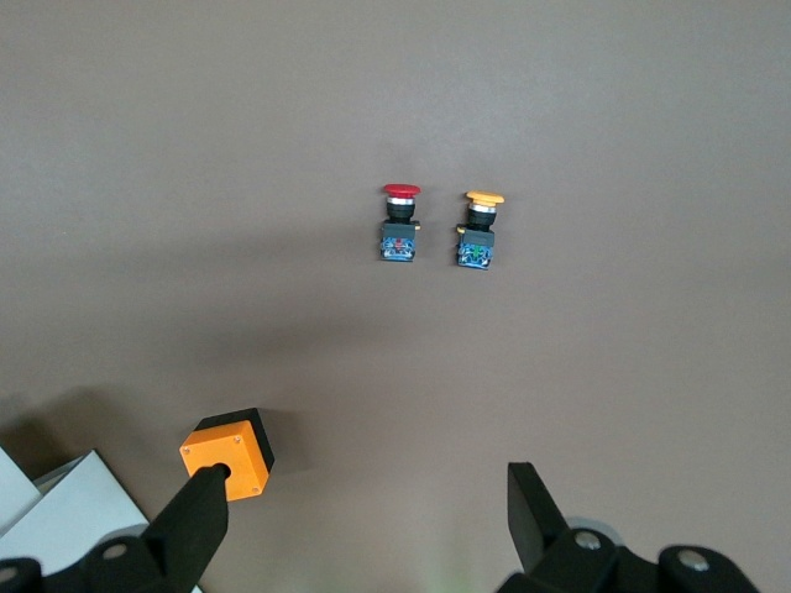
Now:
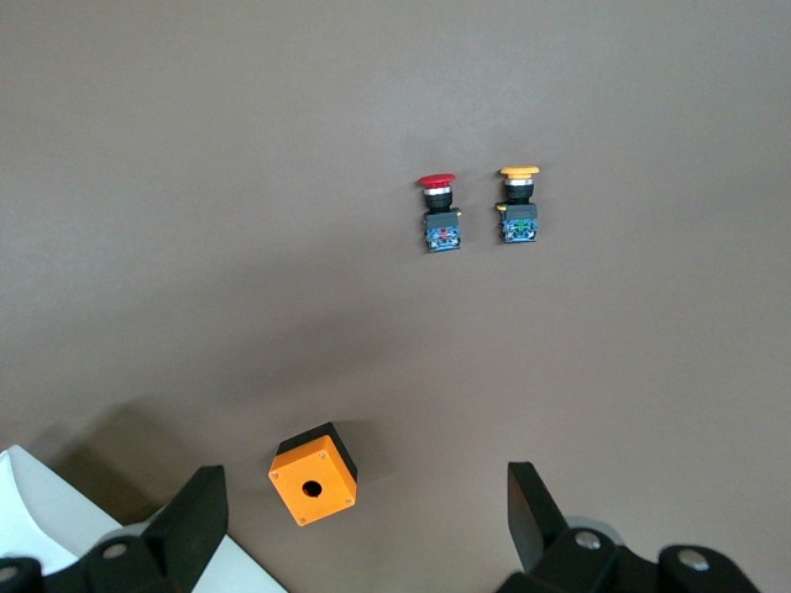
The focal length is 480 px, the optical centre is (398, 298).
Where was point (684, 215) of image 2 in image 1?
[638, 272]
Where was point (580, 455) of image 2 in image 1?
[496, 486]
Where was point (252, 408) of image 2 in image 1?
[180, 379]
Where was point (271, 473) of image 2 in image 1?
[183, 448]
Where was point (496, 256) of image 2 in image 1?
[446, 276]
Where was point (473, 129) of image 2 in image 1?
[448, 147]
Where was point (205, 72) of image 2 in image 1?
[190, 35]
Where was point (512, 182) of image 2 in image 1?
[475, 207]
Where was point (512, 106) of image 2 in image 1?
[490, 132]
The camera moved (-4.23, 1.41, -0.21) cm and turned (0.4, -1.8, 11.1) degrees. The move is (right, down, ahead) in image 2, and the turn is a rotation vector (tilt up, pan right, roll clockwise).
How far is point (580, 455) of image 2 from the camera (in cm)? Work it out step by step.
Same point in image 1: (496, 486)
Lens distortion: small
Corrected for the turn = (496, 486) rotated by (-0.4, 1.8, -11.1) degrees = (547, 467)
Disparity in x = 547 - 580 = -33 px
Pixels from centre = 547 - 398 = 149 px
Depth = (focal length × move right - pixels from centre × move ahead) / disparity = (480 × (-4.23) - 149 × (-0.21)) / (-33) = (-2030.4 - (-31.29)) / (-33) = -1999.11 / (-33) = 60.6 cm
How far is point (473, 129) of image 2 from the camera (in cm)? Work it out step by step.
Same point in image 1: (448, 147)
Lens distortion: small
Corrected for the turn = (448, 147) rotated by (-0.4, 1.8, -11.1) degrees = (433, 142)
Disparity in x = 433 - 473 = -40 px
Pixels from centre = 433 - 398 = 35 px
Depth = (focal length × move right - pixels from centre × move ahead) / disparity = (480 × (-4.23) - 35 × (-0.21)) / (-40) = (-2030.4 - (-7.35)) / (-40) = -2023.05 / (-40) = 50.6 cm
